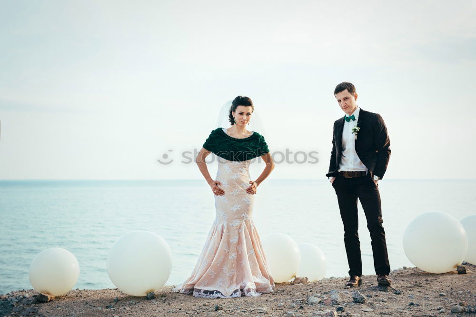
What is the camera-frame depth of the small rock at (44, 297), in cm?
463.7
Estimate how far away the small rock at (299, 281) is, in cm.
499.6
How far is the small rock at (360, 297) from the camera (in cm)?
356.4
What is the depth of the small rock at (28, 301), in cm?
461.3
